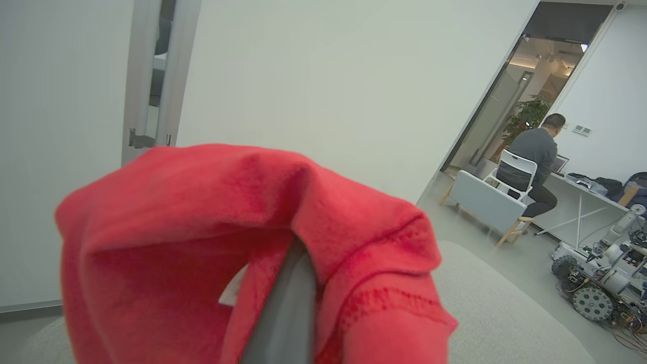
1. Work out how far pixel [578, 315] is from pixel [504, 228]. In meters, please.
0.70 meters
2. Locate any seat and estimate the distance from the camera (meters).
[495, 314], 0.54 meters
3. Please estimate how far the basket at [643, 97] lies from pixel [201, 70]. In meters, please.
I don't see the basket anywhere in the frame.
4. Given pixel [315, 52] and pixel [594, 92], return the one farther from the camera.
Pixel [594, 92]
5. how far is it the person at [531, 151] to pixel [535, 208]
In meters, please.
0.49 meters
